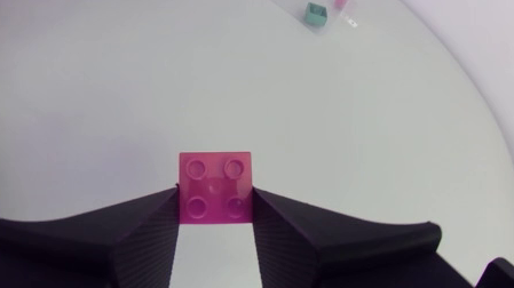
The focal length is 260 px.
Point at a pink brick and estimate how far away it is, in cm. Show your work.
Location: (215, 184)
Edges: (179, 187), (251, 187)
Apparent span = 251 - 179 = 72 px
Actual span ~ 3.0 cm
Distance from the camera = focal length * actual span / apparent span = 260 * 3.0 / 72 = 10.8 cm
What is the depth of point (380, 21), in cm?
42.1
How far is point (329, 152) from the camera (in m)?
0.287
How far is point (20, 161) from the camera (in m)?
0.247
